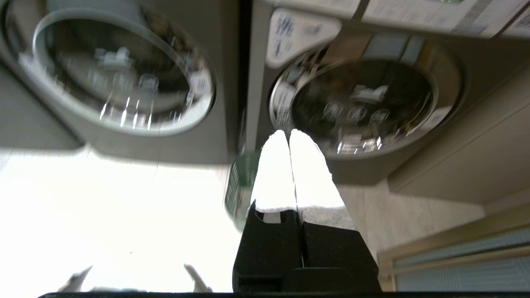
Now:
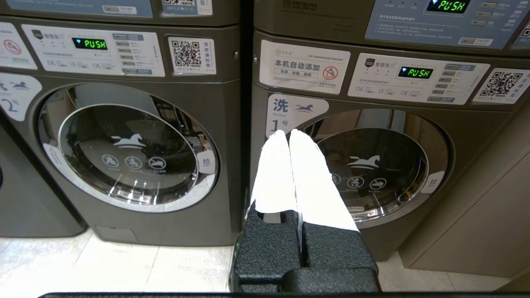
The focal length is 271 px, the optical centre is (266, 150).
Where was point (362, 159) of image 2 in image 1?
[368, 88]
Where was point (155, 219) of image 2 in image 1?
[152, 138]
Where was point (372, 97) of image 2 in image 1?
[391, 20]
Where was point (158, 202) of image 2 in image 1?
[153, 121]
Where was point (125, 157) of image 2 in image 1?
[114, 74]
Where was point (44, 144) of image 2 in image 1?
[20, 53]
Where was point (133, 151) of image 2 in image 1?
[122, 68]
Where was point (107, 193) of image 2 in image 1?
[99, 112]
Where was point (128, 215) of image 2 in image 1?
[123, 135]
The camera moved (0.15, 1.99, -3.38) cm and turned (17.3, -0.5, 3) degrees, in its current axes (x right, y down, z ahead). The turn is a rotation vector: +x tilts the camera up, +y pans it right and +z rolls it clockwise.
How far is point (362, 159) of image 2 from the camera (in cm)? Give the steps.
Same point in image 1: (368, 88)
Lens distortion: small
Without the rotation = (368, 88) rotated by (-17.3, 0.5, -3) degrees = (367, 166)
Parallax in y = 166 - 159 = 7 px, too small to triangulate
Depth by eye ≈ 81.8 cm
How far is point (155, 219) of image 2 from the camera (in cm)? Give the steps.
Same point in image 1: (152, 138)
Lens distortion: small
Without the rotation = (152, 138) rotated by (-17.3, 0.5, -3) degrees = (152, 228)
Parallax in y = 228 - 219 = 9 px, too small to triangulate
Depth by eye ≈ 108.7 cm
